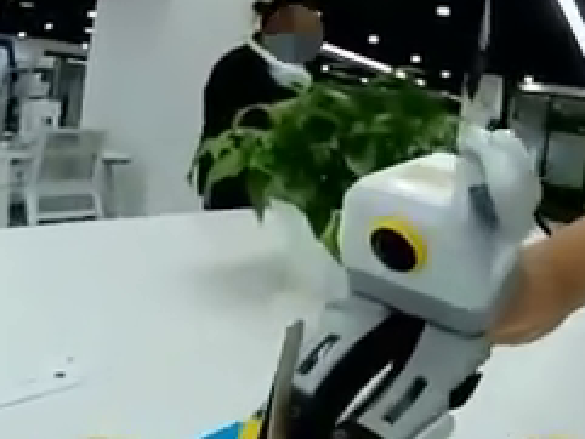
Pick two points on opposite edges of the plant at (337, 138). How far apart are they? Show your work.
Physical size ≈ 28.7 cm
Edges: (258, 209), (403, 80)
Size in the image = √((403 - 258)² + (209 - 80)²) = 194 px
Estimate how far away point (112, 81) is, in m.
3.27
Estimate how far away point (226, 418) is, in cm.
38.1
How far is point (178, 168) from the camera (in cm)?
309.3
